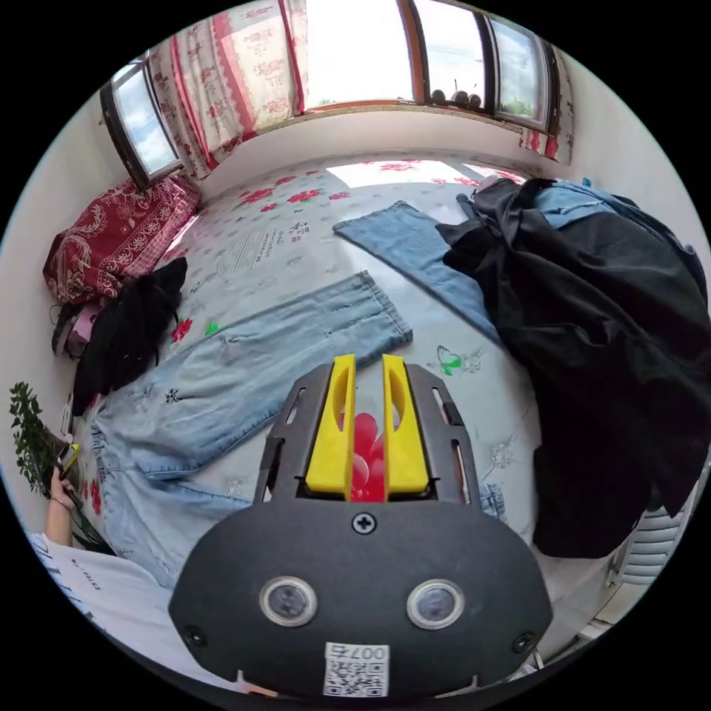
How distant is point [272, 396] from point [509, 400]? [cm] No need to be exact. approx. 43 cm
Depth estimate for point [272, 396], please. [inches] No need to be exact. approx. 15 in
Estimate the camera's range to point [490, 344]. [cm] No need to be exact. approx. 36 cm
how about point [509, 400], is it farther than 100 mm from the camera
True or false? true
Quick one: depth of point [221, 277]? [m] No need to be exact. approx. 0.60 m
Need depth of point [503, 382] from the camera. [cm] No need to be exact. approx. 32 cm
